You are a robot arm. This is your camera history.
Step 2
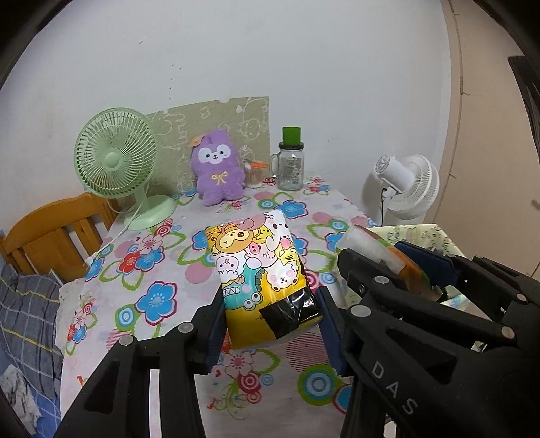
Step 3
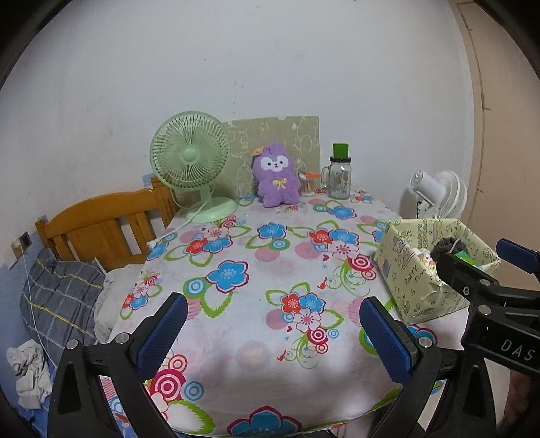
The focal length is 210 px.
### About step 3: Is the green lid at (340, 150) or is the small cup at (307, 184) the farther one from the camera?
small cup

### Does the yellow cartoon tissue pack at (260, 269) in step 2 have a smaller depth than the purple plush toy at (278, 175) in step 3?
Yes

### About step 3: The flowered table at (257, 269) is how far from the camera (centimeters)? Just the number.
39.1

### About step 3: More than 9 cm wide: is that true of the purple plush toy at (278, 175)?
Yes

